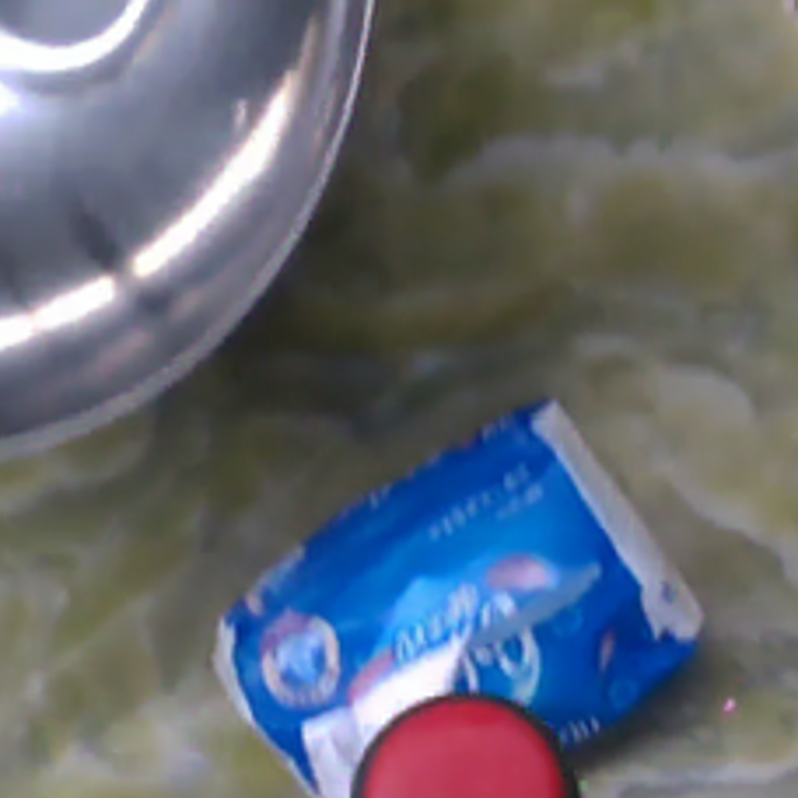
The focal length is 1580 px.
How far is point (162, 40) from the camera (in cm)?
50.6
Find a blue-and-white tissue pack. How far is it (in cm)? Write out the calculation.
Pixel: (484, 586)
Opposite edges: (278, 752), (633, 515)
Size in pixels = √((633 - 278)² + (752 - 515)²) = 427 px
Real size ≈ 14.5 cm
Depth = focal length · real size / size in pixels = 1580 · 14.5 / 427 = 53.7 cm
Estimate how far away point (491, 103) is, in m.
0.508
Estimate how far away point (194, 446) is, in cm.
55.5
